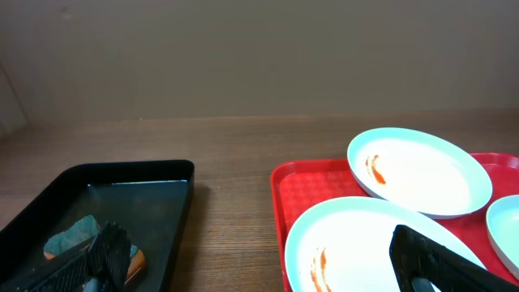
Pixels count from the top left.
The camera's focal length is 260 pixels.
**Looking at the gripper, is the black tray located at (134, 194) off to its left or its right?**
left

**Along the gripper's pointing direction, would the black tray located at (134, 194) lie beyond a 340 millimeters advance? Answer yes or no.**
no

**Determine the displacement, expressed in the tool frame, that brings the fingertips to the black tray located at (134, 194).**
179 millimeters left, 152 millimeters down, 233 millimeters forward

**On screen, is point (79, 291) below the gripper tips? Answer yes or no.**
yes

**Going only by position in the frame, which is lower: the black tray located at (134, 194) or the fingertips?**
the fingertips

